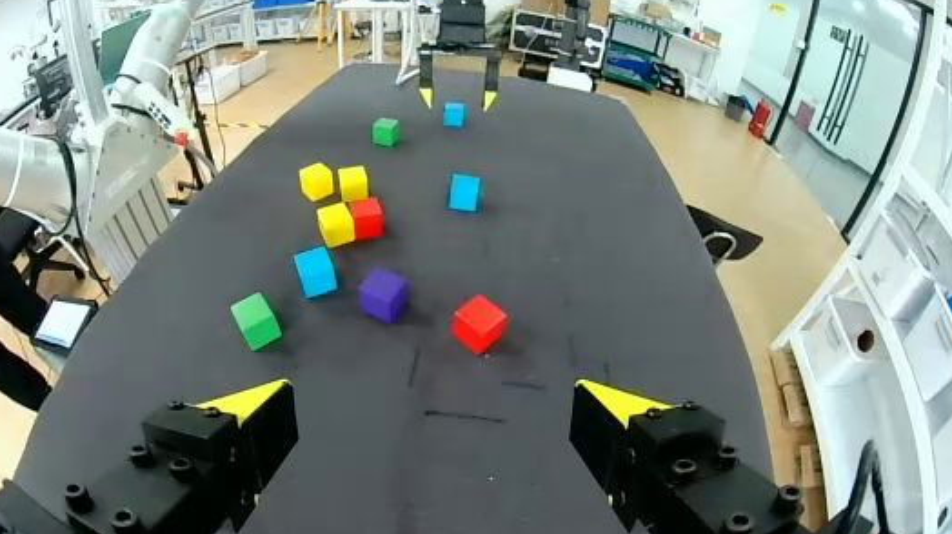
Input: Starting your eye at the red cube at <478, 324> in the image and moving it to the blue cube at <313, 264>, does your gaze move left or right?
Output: left
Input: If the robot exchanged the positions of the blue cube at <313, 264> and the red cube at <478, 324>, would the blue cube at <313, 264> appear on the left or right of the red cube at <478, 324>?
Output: right
